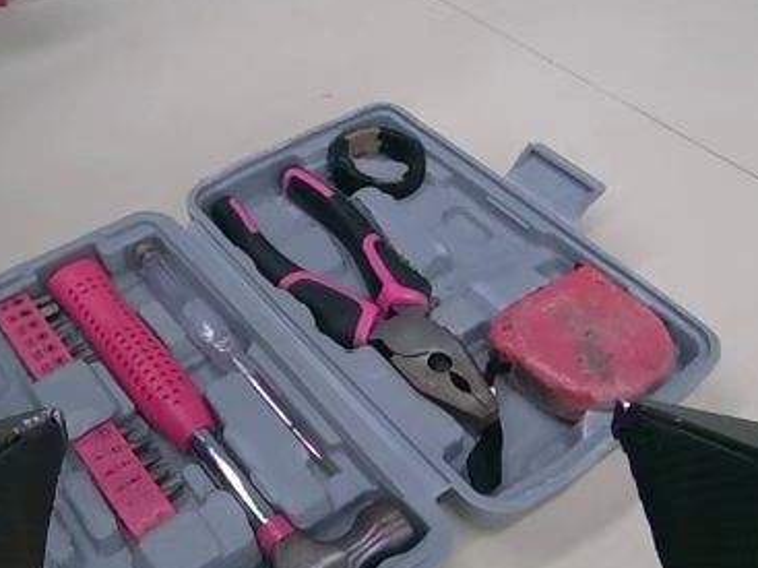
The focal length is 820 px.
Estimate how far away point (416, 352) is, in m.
0.311
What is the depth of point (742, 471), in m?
0.075
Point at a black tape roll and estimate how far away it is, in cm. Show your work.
Location: (362, 143)
Opposite edges: (329, 162), (424, 162)
Size in the image = 424 - 329 = 95 px
Real size ≈ 4.5 cm
Distance = focal length · real size / size in the image = 820 · 4.5 / 95 = 38.8 cm
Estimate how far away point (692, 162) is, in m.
0.407
